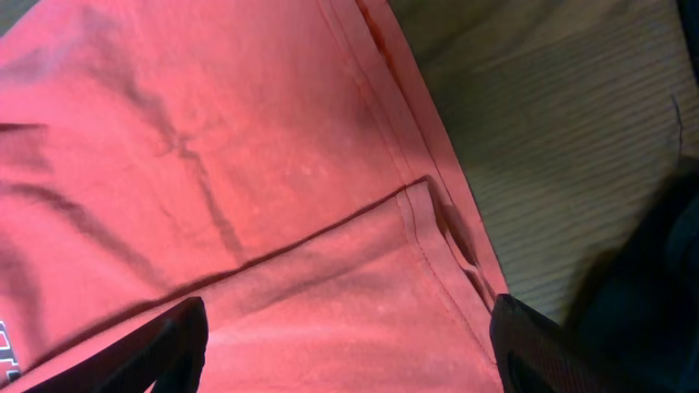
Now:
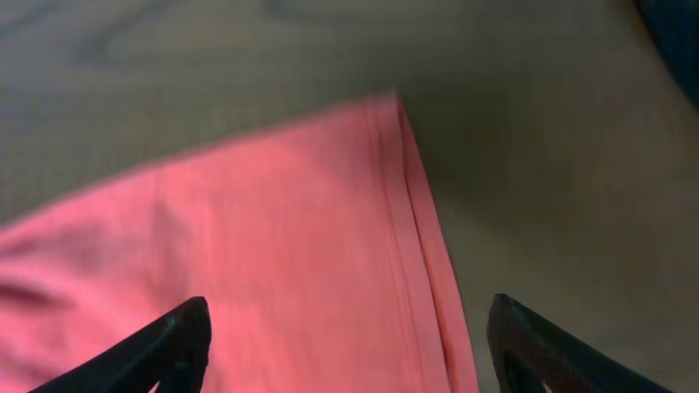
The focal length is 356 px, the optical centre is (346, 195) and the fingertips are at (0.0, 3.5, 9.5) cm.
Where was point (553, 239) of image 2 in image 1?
out of view
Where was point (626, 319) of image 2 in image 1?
out of view
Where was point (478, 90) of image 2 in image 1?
out of view
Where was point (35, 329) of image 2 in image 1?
[11, 154]
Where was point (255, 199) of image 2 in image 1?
out of view
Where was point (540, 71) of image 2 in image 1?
out of view
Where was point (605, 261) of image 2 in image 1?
out of view
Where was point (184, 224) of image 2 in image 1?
[111, 18]
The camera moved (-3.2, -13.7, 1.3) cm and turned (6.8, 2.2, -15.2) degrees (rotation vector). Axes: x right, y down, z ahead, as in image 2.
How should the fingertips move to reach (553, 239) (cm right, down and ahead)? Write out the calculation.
Same point in image 1: out of view, so can't triangulate
Depth ≈ 18.9 cm
Right of the camera = (x - centre x) * depth / focal length = (553 - 346) * 18.9 / 356 = 11.0 cm
Down from the camera = (y - centre y) * depth / focal length = (239 - 195) * 18.9 / 356 = 2.3 cm
From the fingertips = (right, down, depth) - fingertips = (11.0, 2.3, 18.9) - (0.0, 3.5, 9.5) = (11.0, -1.2, 9.4) cm
Between the fingers? no
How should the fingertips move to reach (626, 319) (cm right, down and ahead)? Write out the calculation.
Same point in image 1: out of view, so can't triangulate
Depth ≈ 18.0 cm
Right of the camera ≈ 14.4 cm
Down from the camera ≈ 6.4 cm
From the fingertips = (right, down, depth) - fingertips = (14.4, 6.4, 18.0) - (0.0, 3.5, 9.5) = (14.4, 2.9, 8.5) cm
Between the fingers? no
